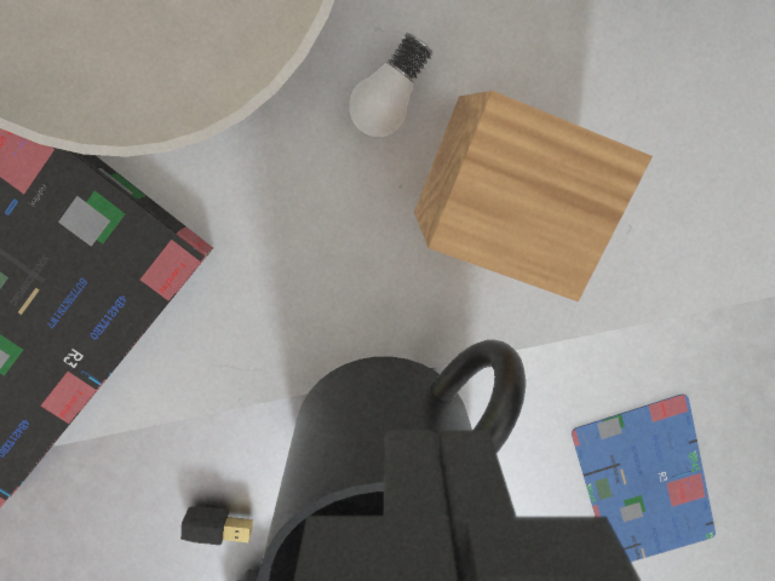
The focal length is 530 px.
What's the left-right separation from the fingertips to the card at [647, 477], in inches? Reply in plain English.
With respect to the gripper tips, the lateral displacement of the card at [647, 477] is 4.4 inches right.

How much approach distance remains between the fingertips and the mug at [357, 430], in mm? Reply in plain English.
The approach depth from the fingertips to the mug at [357, 430] is about 61 millimeters.

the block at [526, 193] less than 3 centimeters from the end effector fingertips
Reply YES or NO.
NO

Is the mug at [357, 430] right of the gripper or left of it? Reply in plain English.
For alignment with the mug at [357, 430], the direction of travel is left.

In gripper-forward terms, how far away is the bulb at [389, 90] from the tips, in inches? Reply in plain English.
Along the gripper's pointing direction, the bulb at [389, 90] lies ahead of the fingertips by 3.8 inches.

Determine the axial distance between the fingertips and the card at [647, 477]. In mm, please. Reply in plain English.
The along-axis distance from the fingertips to the card at [647, 477] works out to 118 millimeters.

